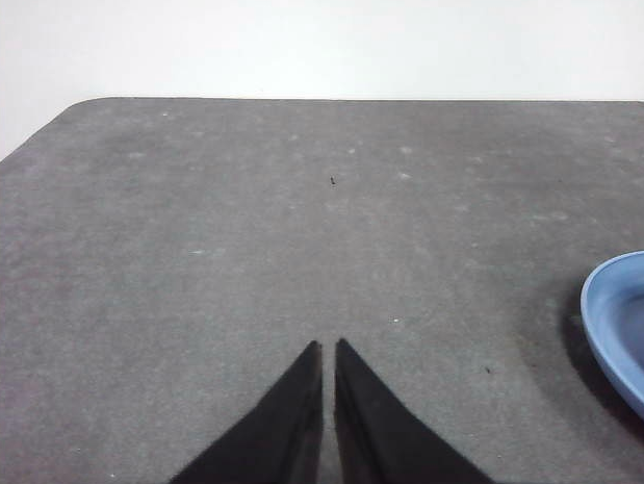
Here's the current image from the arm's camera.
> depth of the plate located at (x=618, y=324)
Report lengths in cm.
I'd say 30.8 cm.
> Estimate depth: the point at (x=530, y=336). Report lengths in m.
Somewhere near 0.300 m.
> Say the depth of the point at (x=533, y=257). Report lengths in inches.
I'd say 14.7 in.
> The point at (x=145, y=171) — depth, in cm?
It's roughly 49.4 cm from the lens.
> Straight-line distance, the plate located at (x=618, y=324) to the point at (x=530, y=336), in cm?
Best guess: 6.3 cm.
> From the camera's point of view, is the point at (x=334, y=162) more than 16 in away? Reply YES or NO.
YES
